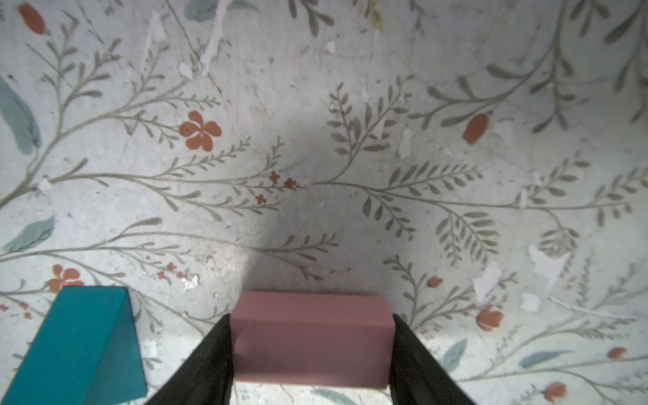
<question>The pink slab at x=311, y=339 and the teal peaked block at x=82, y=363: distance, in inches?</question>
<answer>It's about 3.5 inches.</answer>
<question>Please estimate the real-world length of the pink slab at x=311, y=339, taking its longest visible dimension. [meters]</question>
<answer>Around 0.059 meters long.</answer>
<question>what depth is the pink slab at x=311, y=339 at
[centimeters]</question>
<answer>The camera is 8.2 centimeters from the pink slab at x=311, y=339.</answer>
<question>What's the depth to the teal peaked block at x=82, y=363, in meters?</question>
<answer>Its depth is about 0.086 meters.</answer>
